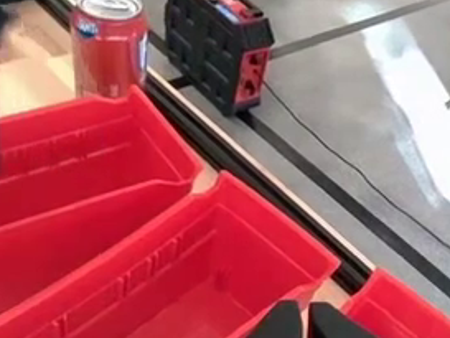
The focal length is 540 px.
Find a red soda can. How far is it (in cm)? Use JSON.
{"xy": [111, 40], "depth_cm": 44.8}
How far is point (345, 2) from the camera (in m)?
3.069
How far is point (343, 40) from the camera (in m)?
2.776
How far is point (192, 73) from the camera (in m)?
2.236
